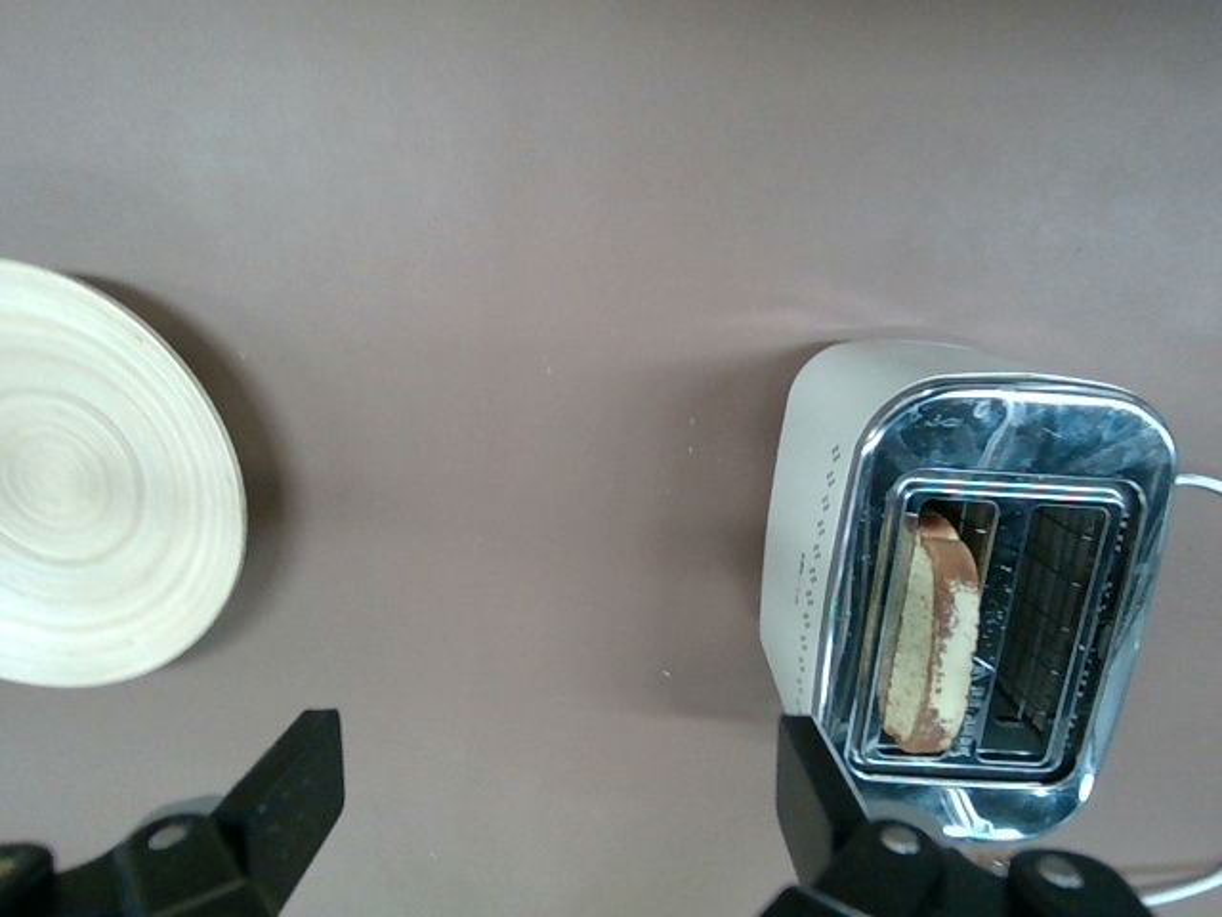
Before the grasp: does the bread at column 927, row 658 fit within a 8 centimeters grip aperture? yes
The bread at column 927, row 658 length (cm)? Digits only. 11
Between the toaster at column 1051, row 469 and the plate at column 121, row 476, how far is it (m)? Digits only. 0.57
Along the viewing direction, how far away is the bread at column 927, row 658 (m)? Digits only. 0.34
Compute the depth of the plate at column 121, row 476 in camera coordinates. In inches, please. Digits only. 20
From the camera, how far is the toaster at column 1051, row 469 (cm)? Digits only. 34
